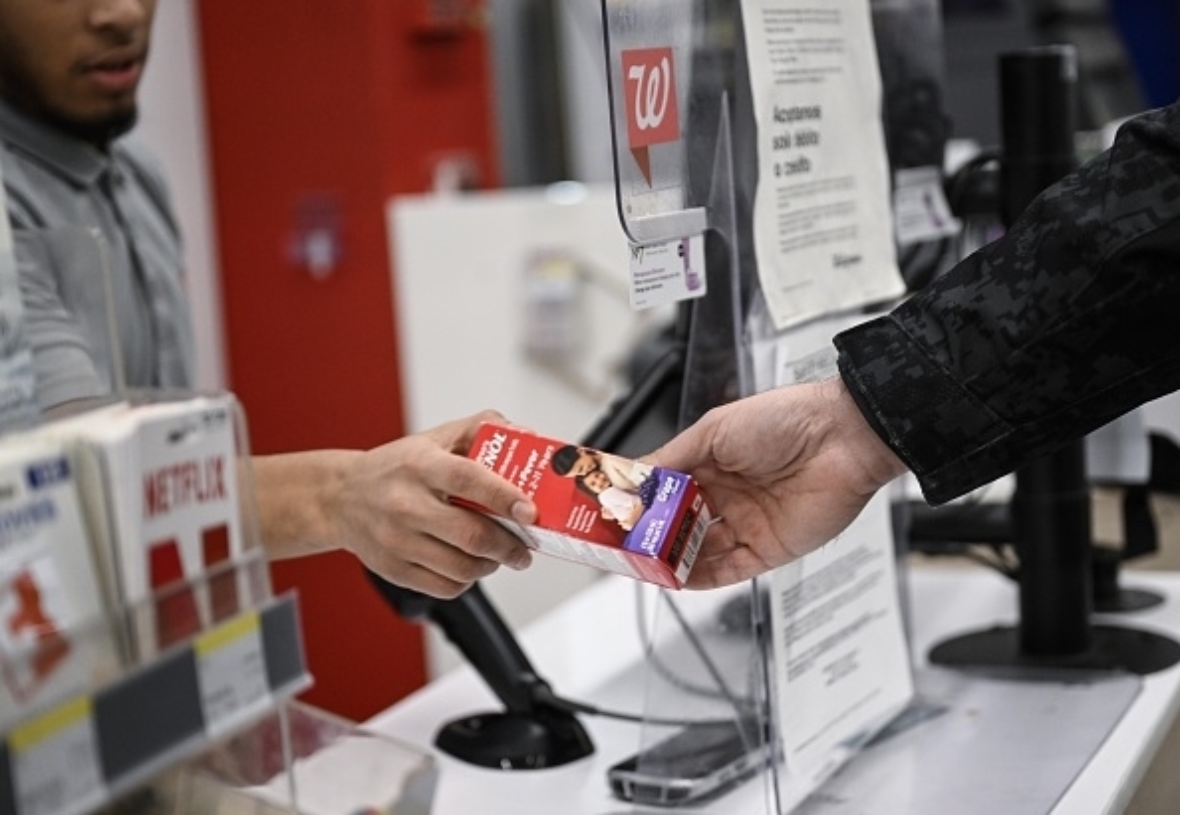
Find the true width of the product packaging. Use centimeters.
6 cm

For my lab report, what is the width of the hanging price tag located at 231,672, in centimeters?
3 cm

Could you tell me the width of the small white card located at 668,273, in centimeters?
5 cm

